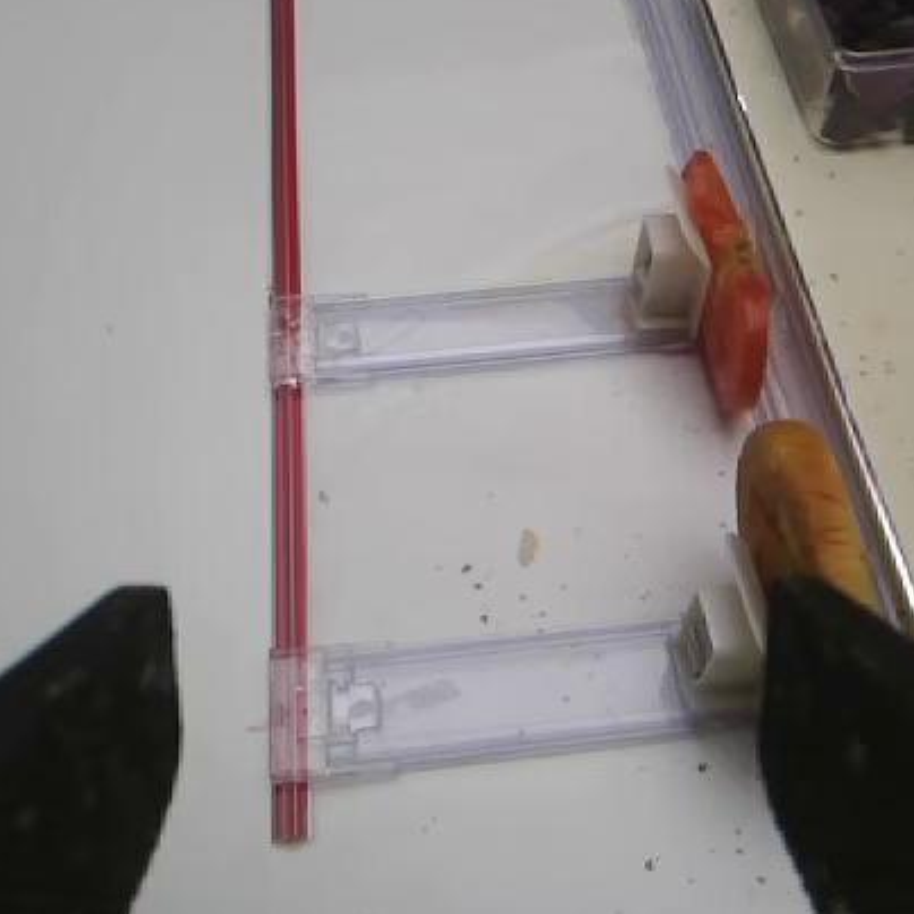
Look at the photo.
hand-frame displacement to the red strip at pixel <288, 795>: 2.0 inches left, then 5.9 inches down, then 6.0 inches forward
